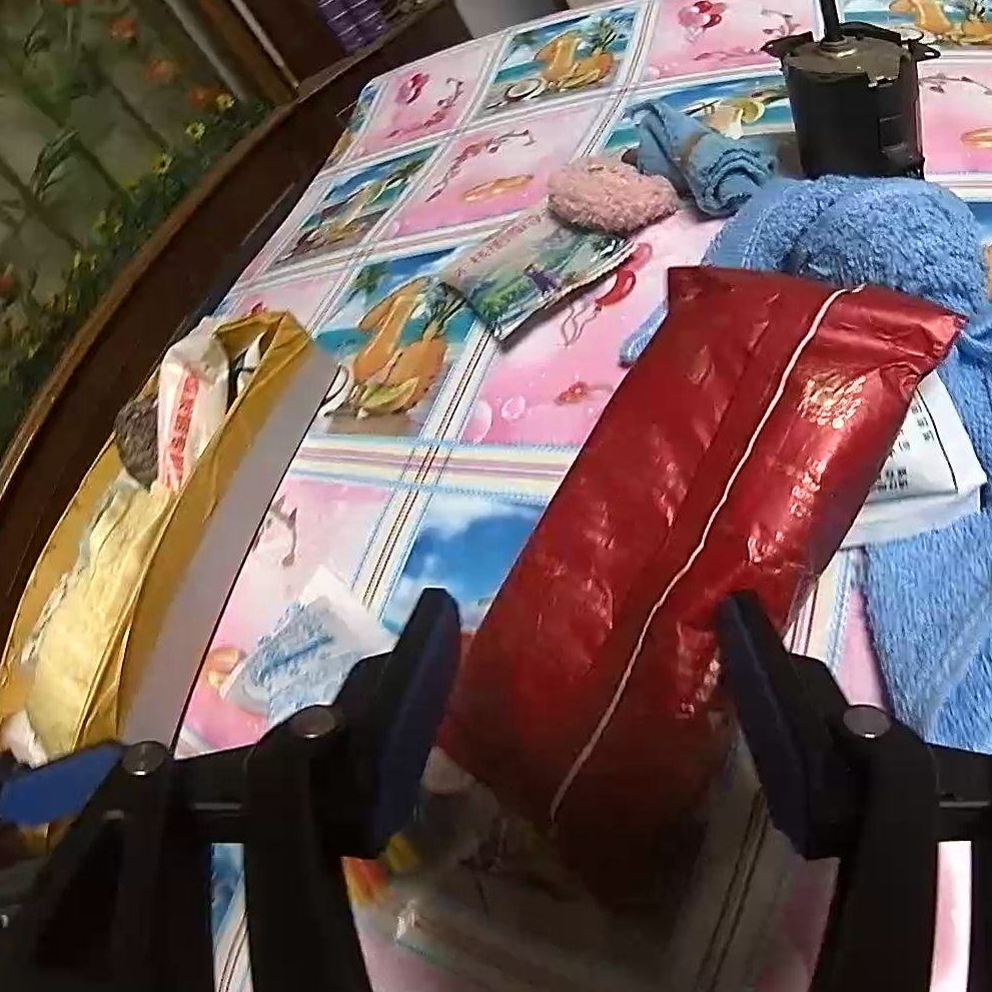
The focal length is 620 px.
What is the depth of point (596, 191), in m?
0.248
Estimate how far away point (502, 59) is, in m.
0.464
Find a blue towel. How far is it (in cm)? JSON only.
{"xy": [705, 164], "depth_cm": 23.1}
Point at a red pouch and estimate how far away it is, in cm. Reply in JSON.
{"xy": [738, 448], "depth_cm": 13.0}
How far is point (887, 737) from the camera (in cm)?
7.0
